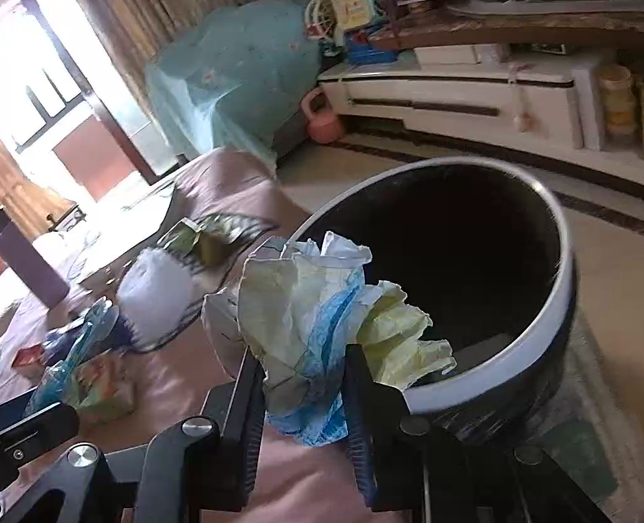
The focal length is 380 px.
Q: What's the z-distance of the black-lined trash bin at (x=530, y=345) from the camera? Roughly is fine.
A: The black-lined trash bin at (x=530, y=345) sits about 6 in away.
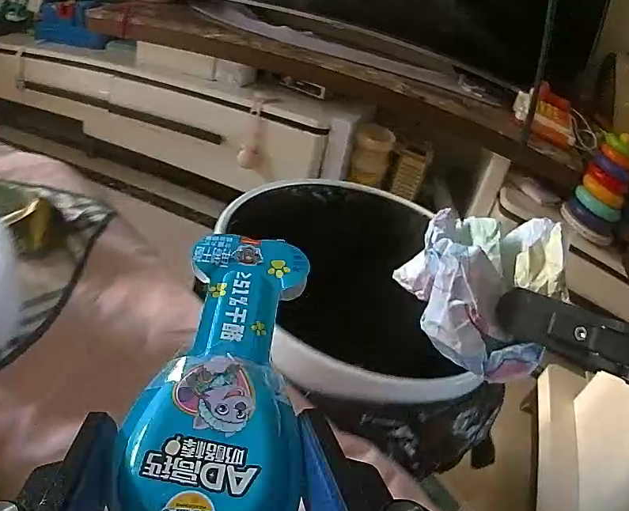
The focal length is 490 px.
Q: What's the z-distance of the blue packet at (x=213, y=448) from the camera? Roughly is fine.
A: The blue packet at (x=213, y=448) sits about 4 in away.
